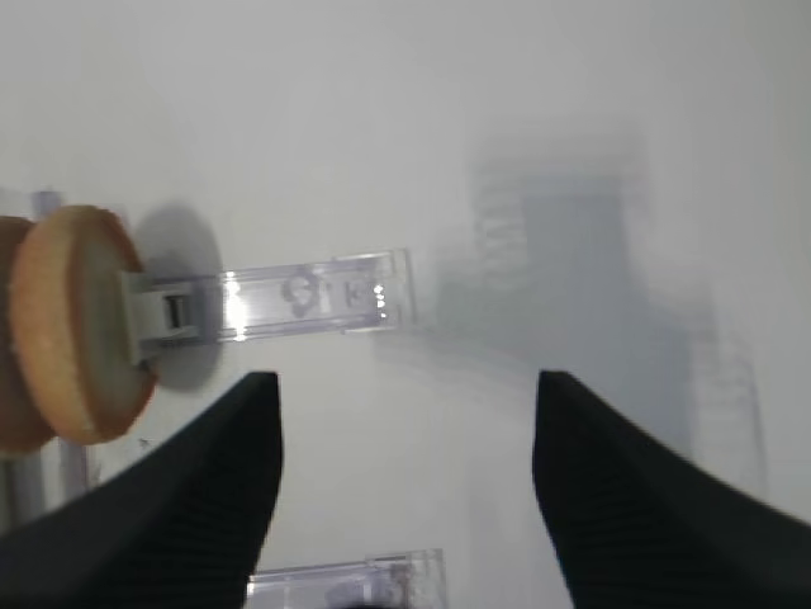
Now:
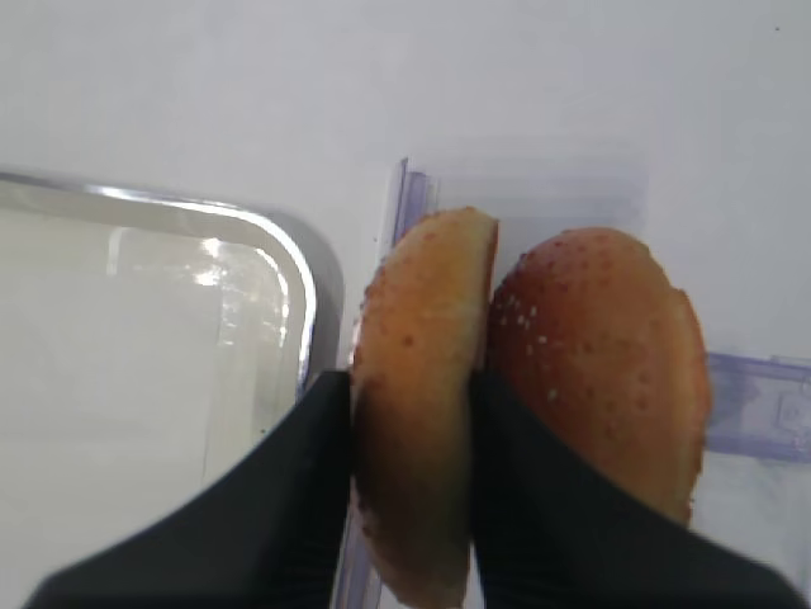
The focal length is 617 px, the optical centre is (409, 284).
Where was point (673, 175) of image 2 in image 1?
[227, 152]
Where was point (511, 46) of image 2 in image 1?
[89, 91]
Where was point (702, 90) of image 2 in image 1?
[232, 88]
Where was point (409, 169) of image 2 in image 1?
[40, 192]
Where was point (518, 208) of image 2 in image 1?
[123, 201]
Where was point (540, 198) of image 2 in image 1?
[136, 190]
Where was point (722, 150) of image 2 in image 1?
[258, 126]
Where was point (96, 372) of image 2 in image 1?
out of view
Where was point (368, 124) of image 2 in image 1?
[4, 170]
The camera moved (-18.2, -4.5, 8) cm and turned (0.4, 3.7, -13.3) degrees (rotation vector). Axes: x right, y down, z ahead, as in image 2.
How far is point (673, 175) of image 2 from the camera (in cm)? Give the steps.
Same point in image 1: (227, 152)
Lens distortion: small
With the camera's turn undone = (227, 152) rotated by (-0.4, -3.7, 13.3) degrees = (219, 110)
Shift in x = 219 − 673 = -454 px
Pixels from centre = 219 − 409 = -190 px
Depth = (focal length × move right − pixels from centre × move ahead) ÷ shift = (617 × (-18.2) − (-190) × 8) ÷ (-454) = (-11229.4 − (-1520)) ÷ (-454) = -9709.4 ÷ (-454) = 21.4 cm
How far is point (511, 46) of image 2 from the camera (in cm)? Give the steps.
Same point in image 1: (89, 91)
Lens distortion: small
With the camera's turn undone = (89, 91) rotated by (-0.4, -3.7, 13.3) degrees = (93, 14)
Shift in x = 93 − 511 = -418 px
Pixels from centre = 93 − 409 = -316 px
Depth = (focal length × move right − pixels from centre × move ahead) ÷ shift = (617 × (-18.2) − (-316) × 8) ÷ (-418) = (-11229.4 − (-2528)) ÷ (-418) = -8701.4 ÷ (-418) = 20.8 cm
